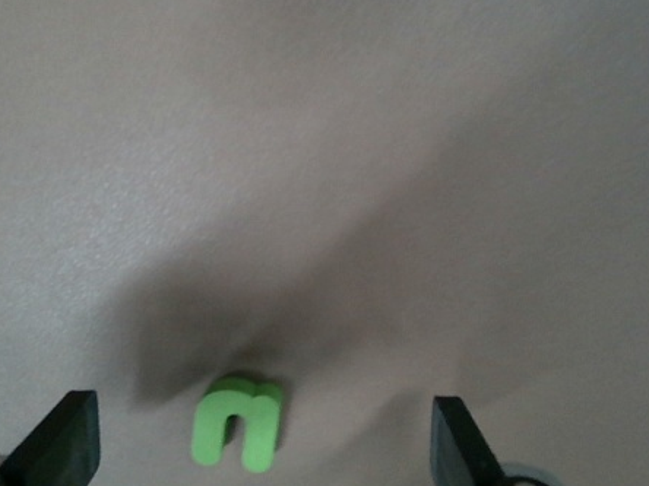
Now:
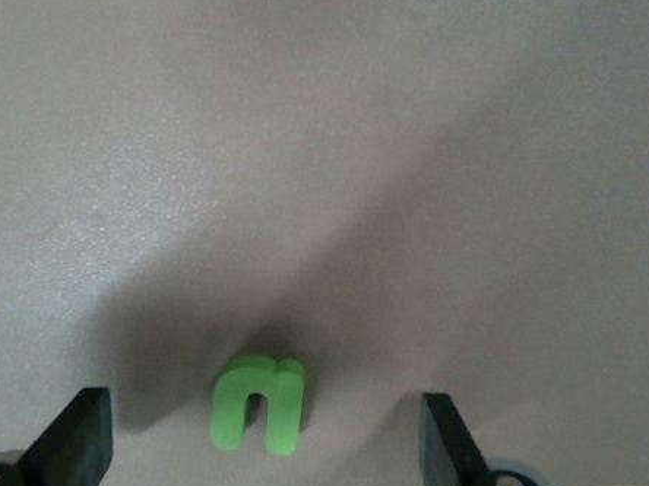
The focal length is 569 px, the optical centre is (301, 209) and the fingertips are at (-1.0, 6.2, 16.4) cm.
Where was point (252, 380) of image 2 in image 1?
[231, 402]
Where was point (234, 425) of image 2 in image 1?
[213, 443]
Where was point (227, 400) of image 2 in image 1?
[207, 420]
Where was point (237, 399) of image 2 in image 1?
[216, 420]
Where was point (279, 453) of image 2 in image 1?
[255, 469]
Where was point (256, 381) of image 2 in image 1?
[235, 404]
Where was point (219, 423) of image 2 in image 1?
[199, 441]
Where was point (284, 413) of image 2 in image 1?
[260, 434]
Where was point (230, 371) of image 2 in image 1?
[212, 392]
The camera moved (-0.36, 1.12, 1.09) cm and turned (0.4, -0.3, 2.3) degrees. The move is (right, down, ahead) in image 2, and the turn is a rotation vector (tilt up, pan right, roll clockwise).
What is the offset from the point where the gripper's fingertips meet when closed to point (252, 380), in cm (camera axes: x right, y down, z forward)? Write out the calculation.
In image 1: (231, 402)
Lens distortion: small
Corrected for the turn = (231, 402) rotated by (-0.4, 0.3, -2.3) degrees = (242, 409)
Parallax in y = 409 - 380 = 29 px
Pixels from centre = 409 - 209 = 200 px
Depth = (focal length · move down - pixels from centre · move ahead) / parallax = (569 · 1.12 - 200 · 1.09) / 29 = (637.28 - 218) / 29 = 419.28 / 29 = 14.5 cm
Right of the camera = (x - centre x) · depth / focal length = (252 - 301) · 14.5 / 569 = -1.2 cm
Down from the camera = (y - centre y) · depth / focal length = (380 - 209) · 14.5 / 569 = 4.4 cm
From the fingertips = (right, down, depth) - fingertips = (-1.2, 4.4, 14.5) - (-1.0, 6.2, 16.4) = (-0.2, -1.8, -1.9) cm
Between the fingers? no
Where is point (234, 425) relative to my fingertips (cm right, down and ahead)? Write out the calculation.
In image 1: (213, 443)
Lens distortion: small
Corrected for the turn = (213, 443) rotated by (-0.4, 0.3, -2.3) degrees = (225, 451)
Parallax in y = 451 - 425 = 26 px
Pixels from centre = 451 - 209 = 242 px
Depth = (focal length · move down - pixels from centre · move ahead) / parallax = (569 · 1.12 - 242 · 1.09) / 26 = (637.28 - 263.78) / 26 = 373.5 / 26 = 14.4 cm
Right of the camera = (x - centre x) · depth / focal length = (234 - 301) · 14.4 / 569 = -1.7 cm
Down from the camera = (y - centre y) · depth / focal length = (425 - 209) · 14.4 / 569 = 5.5 cm
From the fingertips = (right, down, depth) - fingertips = (-1.7, 5.5, 14.4) - (-1.0, 6.2, 16.4) = (-0.7, -0.7, -2.0) cm
Between the fingers? yes
